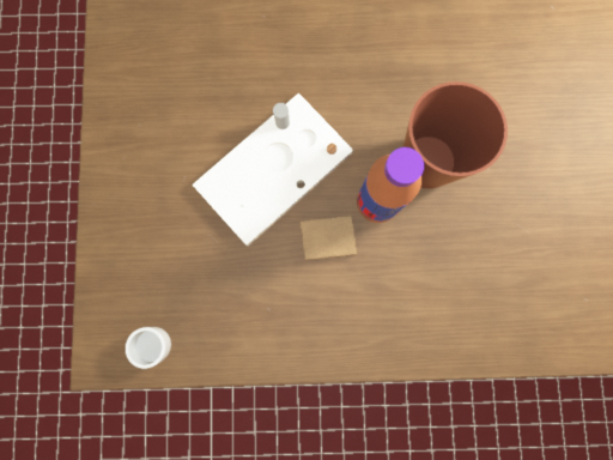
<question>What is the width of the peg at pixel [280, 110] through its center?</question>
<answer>17 millimetres</answer>
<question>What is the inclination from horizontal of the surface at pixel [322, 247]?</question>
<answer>0°</answer>
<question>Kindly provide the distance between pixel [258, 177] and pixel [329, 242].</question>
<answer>108 millimetres</answer>
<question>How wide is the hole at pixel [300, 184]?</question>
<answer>10 millimetres</answer>
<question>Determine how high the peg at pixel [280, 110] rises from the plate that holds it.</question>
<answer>35 millimetres</answer>
